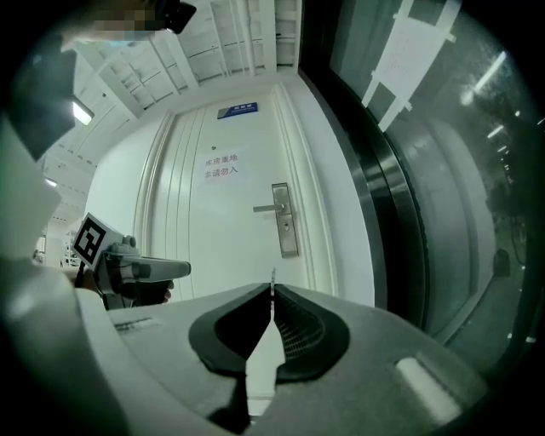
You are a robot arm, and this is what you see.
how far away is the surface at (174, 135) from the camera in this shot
69.7 cm
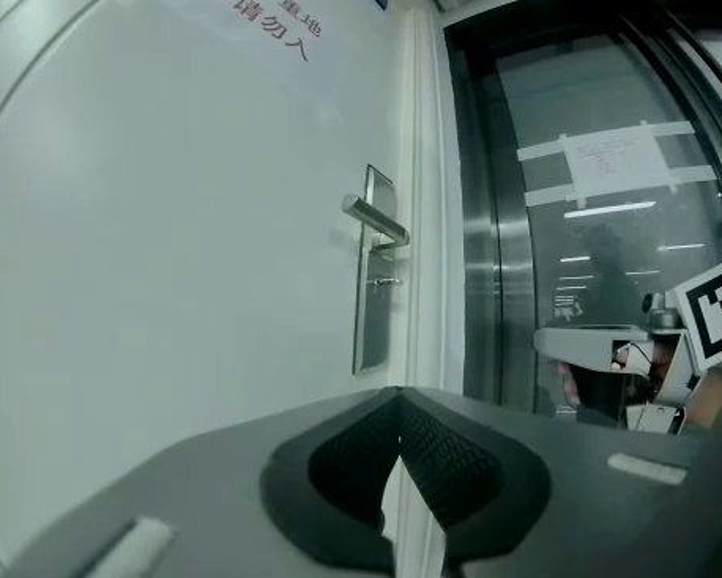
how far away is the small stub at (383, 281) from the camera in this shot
36.8 cm
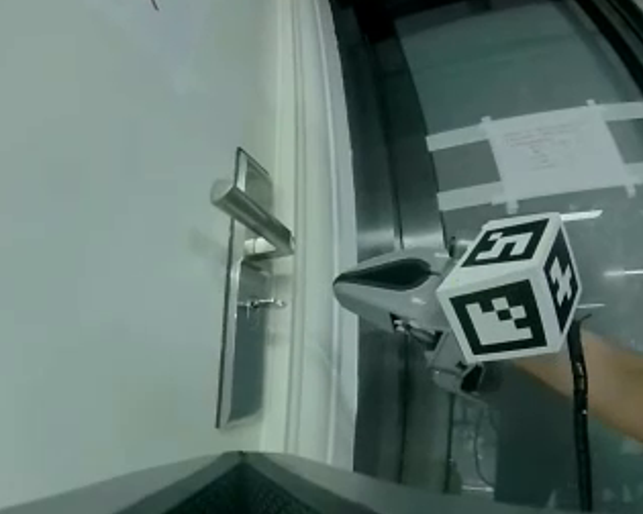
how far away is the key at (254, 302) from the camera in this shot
33.9 cm
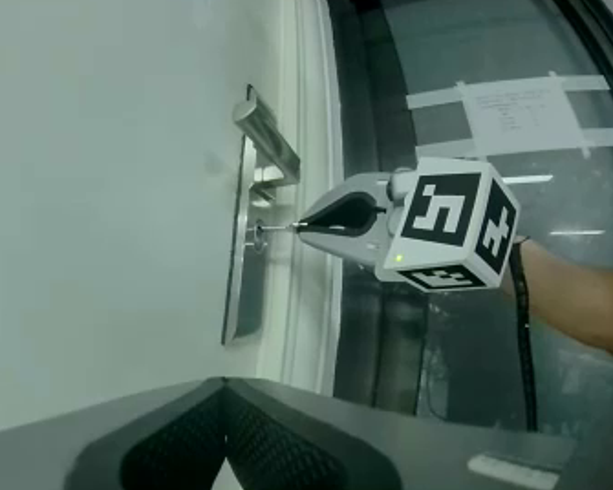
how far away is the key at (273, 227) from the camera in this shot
35.0 cm
